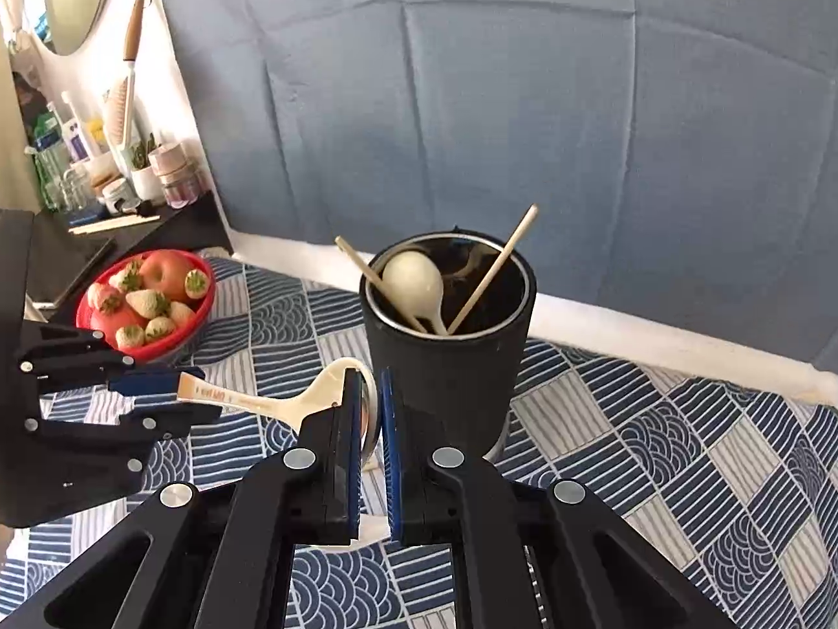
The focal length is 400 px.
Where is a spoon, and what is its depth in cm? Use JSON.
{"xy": [412, 275], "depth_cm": 25.8}
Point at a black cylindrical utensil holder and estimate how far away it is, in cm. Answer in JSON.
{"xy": [458, 378], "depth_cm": 20.8}
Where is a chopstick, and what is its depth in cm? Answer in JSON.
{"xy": [368, 273], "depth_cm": 23.6}
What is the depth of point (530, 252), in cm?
39.3
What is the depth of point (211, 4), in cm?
39.5
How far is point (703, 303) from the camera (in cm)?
30.2
